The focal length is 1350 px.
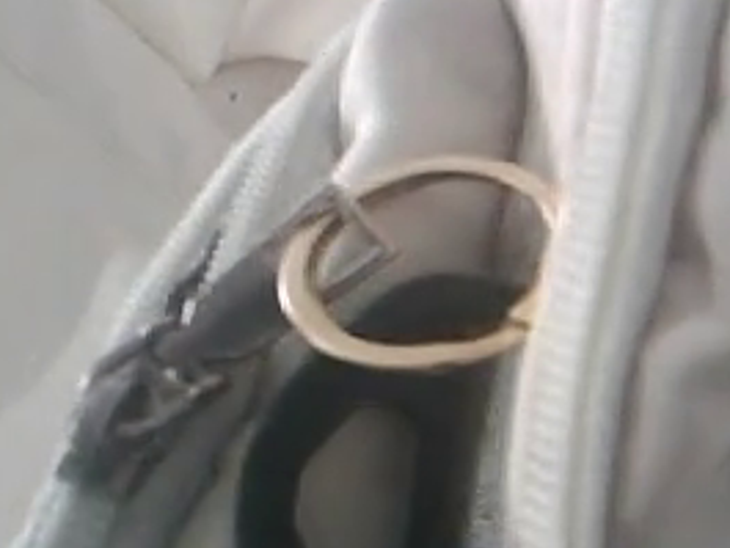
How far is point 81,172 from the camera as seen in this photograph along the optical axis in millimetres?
456

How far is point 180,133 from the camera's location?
460mm

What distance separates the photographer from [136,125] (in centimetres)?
45.5

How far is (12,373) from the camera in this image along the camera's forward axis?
0.459 meters

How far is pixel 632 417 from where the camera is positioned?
0.102 meters

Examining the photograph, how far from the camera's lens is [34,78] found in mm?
443

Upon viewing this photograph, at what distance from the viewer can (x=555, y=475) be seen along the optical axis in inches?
3.90

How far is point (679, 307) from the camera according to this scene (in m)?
0.106
